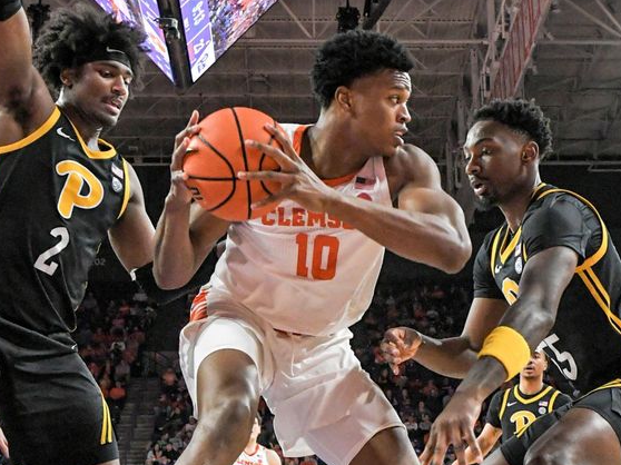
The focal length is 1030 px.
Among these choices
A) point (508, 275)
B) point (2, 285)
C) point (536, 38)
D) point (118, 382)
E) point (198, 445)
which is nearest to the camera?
point (198, 445)

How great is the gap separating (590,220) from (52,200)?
7.45ft

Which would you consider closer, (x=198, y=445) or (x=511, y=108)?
(x=198, y=445)

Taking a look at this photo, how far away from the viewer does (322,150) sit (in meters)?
4.23

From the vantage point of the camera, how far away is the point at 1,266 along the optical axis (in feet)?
12.8

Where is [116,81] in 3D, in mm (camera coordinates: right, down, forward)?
(-815, -632, 4363)

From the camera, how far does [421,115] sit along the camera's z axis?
2257cm

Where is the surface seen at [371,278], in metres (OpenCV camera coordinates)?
(0.25, 0.19, 4.26)

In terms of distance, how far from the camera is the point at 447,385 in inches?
937

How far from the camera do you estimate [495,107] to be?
4.89 meters

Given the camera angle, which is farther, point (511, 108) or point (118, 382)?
point (118, 382)

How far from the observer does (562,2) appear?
18092mm

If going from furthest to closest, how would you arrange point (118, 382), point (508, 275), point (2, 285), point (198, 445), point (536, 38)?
point (118, 382) → point (536, 38) → point (508, 275) → point (2, 285) → point (198, 445)

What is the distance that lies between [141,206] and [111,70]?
592 millimetres

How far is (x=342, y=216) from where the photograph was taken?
3478 millimetres

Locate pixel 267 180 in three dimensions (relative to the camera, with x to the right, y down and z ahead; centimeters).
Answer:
(-14, -17, 345)

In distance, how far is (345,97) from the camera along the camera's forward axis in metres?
4.22

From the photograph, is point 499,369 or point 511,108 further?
point 511,108

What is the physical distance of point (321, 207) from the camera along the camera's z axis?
3431 millimetres

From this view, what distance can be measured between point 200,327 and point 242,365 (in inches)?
15.6

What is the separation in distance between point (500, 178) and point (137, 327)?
863 inches

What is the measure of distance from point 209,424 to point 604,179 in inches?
947

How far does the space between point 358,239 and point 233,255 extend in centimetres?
51
